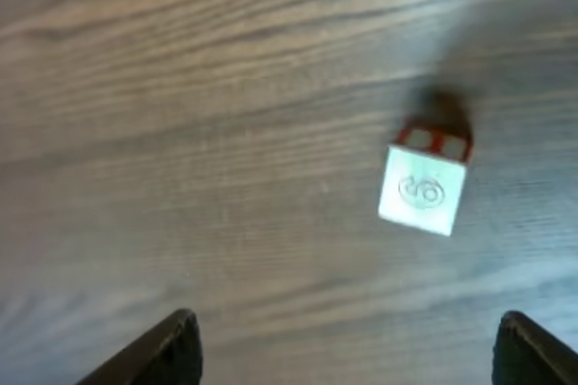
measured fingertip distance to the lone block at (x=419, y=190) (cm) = 9.9
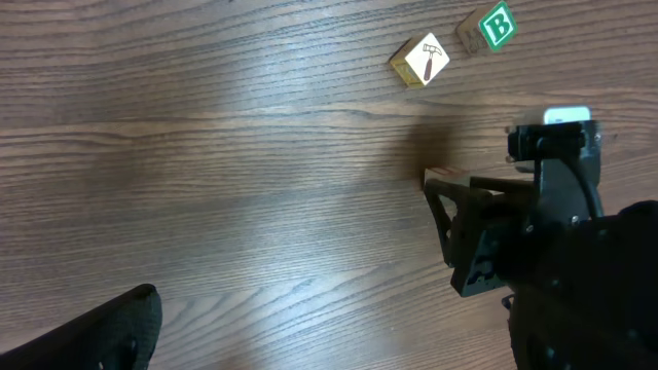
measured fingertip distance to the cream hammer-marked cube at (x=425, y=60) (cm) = 23.0
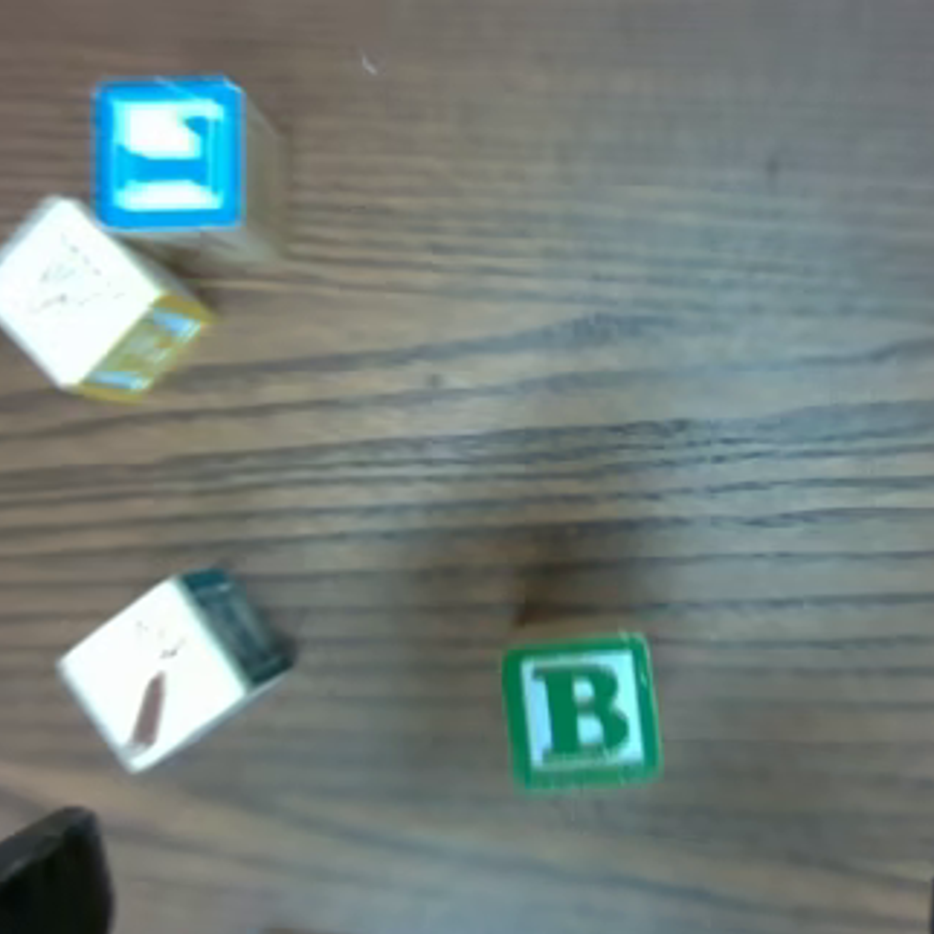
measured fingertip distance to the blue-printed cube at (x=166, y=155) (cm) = 16.3
